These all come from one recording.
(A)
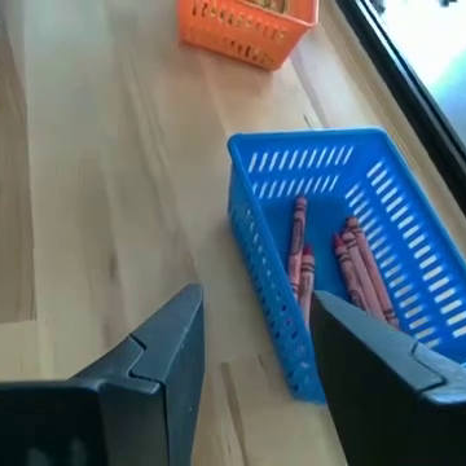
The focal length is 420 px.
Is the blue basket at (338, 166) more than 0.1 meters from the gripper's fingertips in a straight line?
Yes.
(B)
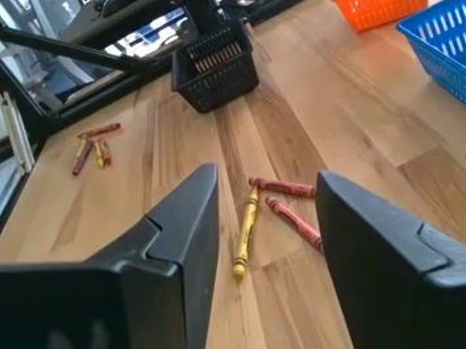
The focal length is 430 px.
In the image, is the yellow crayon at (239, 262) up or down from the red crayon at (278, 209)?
Down.
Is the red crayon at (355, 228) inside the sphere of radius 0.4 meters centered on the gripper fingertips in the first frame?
Yes.
